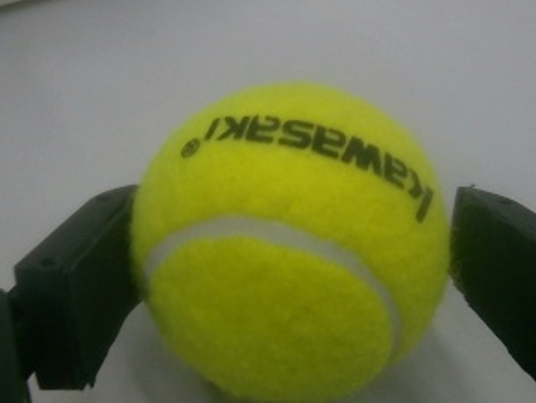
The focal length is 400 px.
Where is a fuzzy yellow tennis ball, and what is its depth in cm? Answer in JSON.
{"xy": [291, 222], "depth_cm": 6.0}
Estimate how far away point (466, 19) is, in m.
0.212
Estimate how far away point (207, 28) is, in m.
0.198
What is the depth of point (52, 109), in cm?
16.2
